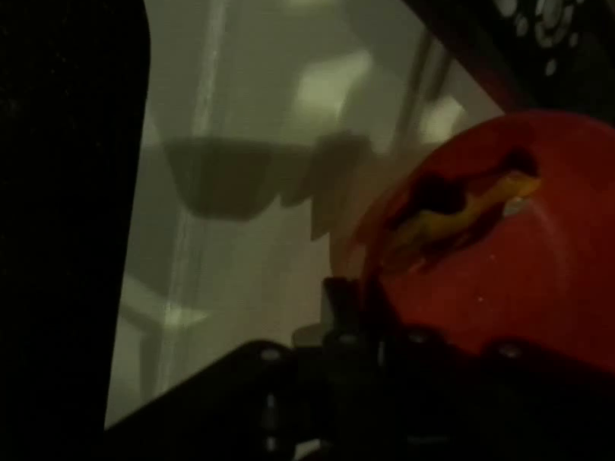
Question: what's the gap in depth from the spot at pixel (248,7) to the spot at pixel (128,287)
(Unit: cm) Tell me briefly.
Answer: By about 3.5 cm.

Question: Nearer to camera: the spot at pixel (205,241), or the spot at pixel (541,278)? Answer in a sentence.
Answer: The spot at pixel (205,241) is closest.

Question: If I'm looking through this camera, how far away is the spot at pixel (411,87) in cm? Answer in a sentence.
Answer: Its depth is about 21.3 cm.

